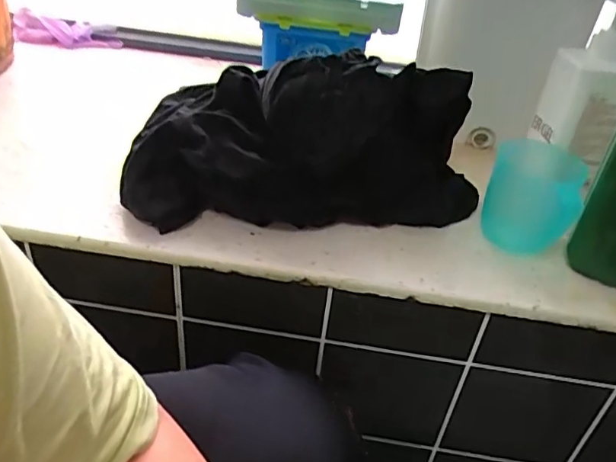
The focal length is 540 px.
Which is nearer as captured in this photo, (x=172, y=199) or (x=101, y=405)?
(x=101, y=405)

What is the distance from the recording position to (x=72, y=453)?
0.280 m

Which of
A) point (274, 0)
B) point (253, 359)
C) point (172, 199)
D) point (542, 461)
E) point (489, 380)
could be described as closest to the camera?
point (253, 359)

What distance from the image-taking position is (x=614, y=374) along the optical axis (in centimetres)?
52.8

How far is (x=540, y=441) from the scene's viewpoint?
599 mm

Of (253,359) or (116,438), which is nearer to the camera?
(116,438)

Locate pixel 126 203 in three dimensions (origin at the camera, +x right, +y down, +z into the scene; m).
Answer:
(-0.180, -0.028, 0.540)

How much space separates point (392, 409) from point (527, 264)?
0.214m

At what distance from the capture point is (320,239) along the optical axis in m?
0.538

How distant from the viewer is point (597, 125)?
56.9 centimetres

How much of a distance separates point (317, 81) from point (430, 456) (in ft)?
1.464

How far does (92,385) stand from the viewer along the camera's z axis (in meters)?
0.293

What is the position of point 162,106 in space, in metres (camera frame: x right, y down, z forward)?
(-0.165, -0.142, 0.620)

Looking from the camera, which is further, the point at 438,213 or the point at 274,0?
the point at 274,0

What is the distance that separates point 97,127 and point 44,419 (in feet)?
2.974

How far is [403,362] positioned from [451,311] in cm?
8.9

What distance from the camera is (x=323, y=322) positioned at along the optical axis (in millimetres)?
540

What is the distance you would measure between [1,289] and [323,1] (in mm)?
584

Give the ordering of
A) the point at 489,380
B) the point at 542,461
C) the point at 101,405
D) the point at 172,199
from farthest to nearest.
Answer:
the point at 542,461, the point at 489,380, the point at 172,199, the point at 101,405

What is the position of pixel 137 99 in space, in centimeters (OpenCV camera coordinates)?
(-32.3, -24.9, 103.4)

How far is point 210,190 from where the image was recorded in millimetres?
540

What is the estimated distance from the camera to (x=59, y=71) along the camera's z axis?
42.09 inches

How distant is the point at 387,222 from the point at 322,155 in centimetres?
11.1
